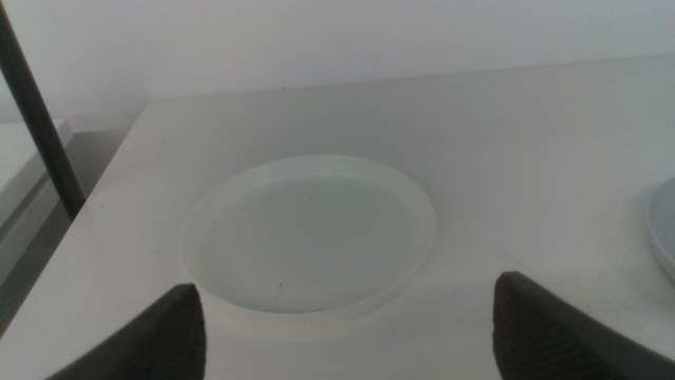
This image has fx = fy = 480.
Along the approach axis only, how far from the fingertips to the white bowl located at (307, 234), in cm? 22.9
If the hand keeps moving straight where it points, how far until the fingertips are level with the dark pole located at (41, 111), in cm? 28.6
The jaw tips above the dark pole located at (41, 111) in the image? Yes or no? no
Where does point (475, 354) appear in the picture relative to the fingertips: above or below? below
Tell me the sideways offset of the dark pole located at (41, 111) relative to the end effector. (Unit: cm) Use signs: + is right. -24.2
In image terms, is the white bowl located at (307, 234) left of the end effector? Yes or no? yes
